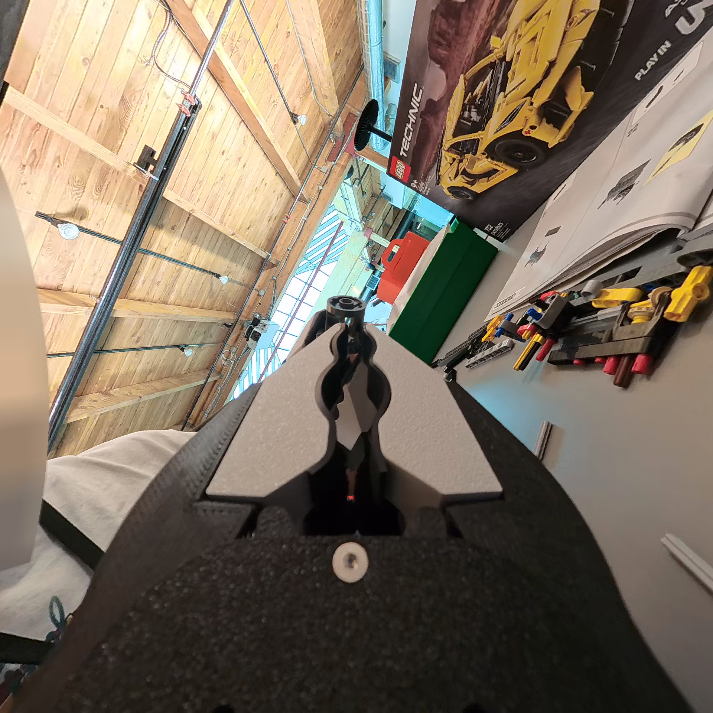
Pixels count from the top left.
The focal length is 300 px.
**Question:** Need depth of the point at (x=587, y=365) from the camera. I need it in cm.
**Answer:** 17.1 cm

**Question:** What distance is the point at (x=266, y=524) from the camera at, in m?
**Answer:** 0.058 m

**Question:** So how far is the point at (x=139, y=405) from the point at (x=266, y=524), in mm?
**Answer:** 5313 mm

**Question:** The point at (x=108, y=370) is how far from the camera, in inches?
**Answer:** 142.5 in

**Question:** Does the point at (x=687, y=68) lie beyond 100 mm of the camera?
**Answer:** yes

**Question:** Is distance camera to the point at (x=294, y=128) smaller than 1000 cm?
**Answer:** yes

